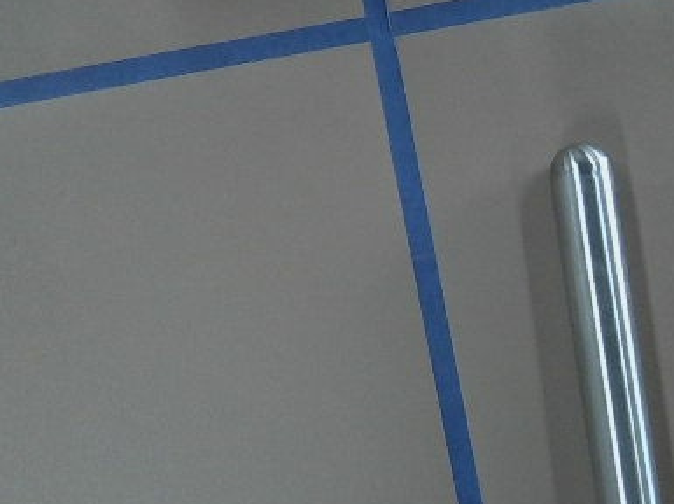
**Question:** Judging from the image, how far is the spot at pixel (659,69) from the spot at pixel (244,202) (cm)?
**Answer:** 17 cm

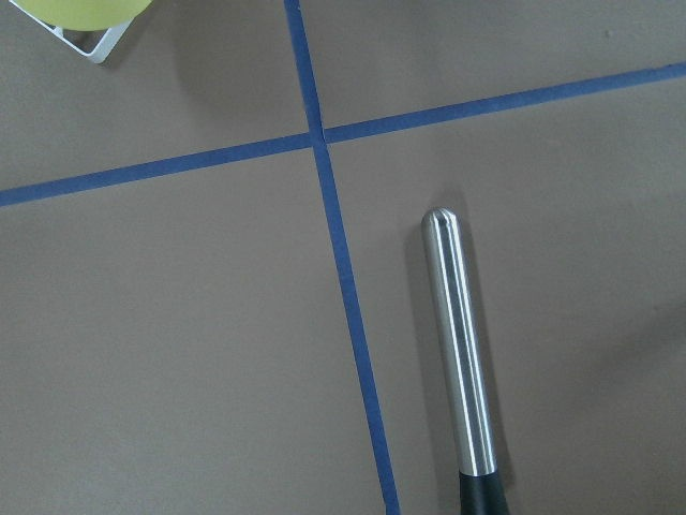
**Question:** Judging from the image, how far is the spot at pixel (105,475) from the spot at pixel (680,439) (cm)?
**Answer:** 40 cm

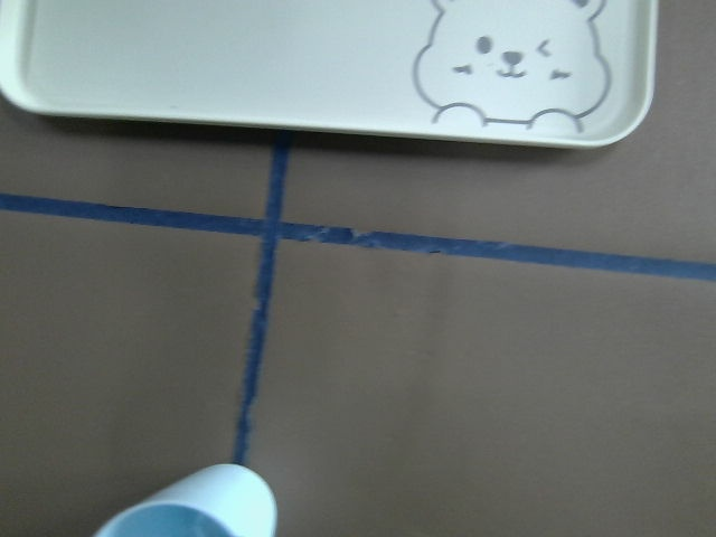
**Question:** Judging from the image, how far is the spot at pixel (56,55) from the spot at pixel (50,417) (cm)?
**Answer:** 22 cm

